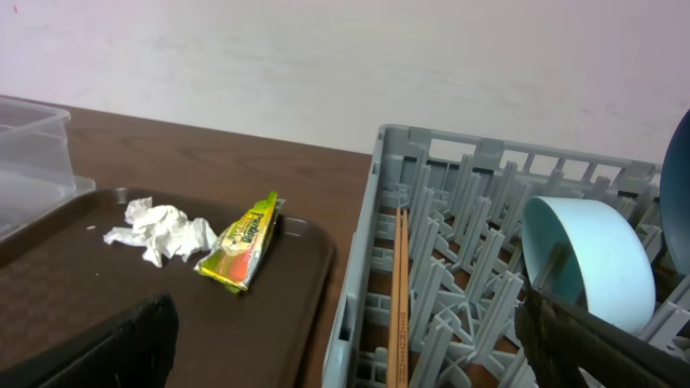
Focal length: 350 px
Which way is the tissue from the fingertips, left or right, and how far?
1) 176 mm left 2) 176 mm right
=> 1) 176 mm left
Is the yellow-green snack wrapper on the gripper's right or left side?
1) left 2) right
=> 1) left
